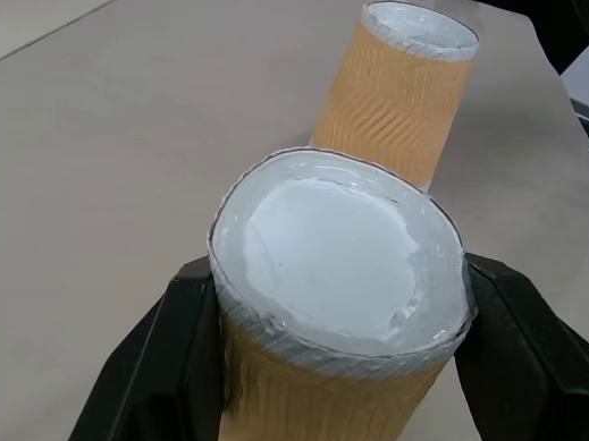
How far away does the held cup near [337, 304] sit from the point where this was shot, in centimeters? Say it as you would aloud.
Seven centimetres.
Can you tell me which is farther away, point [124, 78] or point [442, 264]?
Point [124, 78].
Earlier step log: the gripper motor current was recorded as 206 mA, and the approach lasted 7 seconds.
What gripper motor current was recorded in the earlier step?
The recorded gripper motor current was 206 mA.
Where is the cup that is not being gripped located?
It is standing on the plain, light greyish-brown surface.
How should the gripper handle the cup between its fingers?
Grip it gently and keep it upright.
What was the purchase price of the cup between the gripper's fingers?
The photo cannot show its price.
